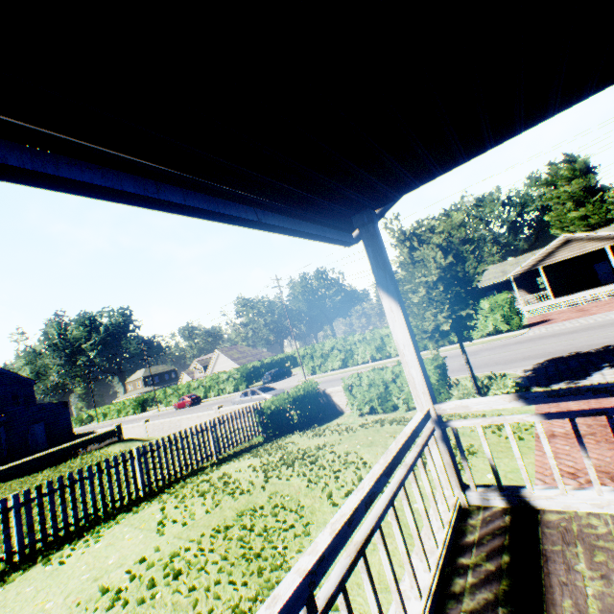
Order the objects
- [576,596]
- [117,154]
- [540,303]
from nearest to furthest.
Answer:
[117,154]
[576,596]
[540,303]

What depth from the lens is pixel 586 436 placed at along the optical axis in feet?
19.5

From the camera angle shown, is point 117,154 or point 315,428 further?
point 315,428

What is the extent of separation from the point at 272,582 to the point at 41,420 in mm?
33680

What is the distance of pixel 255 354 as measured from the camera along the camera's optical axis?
62156mm

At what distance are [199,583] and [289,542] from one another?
132 centimetres

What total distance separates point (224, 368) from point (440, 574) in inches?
2374

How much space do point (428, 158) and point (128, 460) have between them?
9505 mm

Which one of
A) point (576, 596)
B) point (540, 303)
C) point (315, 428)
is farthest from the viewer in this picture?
point (540, 303)

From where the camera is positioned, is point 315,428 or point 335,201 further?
point 315,428

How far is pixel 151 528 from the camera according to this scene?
5.73 m

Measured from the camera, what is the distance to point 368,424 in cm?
962

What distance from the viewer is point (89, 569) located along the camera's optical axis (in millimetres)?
4859

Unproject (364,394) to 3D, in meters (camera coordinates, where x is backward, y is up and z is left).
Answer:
(-13.91, -3.98, -2.59)

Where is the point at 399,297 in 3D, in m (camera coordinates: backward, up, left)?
(-3.67, 0.11, -1.11)

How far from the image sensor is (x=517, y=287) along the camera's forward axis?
35438mm

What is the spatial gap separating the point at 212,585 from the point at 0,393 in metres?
43.3

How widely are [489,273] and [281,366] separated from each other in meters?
38.8

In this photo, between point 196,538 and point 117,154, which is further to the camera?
point 196,538

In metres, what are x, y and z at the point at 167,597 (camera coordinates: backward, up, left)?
(-3.83, -3.62, 1.74)

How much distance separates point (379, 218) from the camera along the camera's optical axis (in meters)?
4.29

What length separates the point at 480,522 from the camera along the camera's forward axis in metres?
3.02

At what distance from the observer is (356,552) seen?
1.84 meters
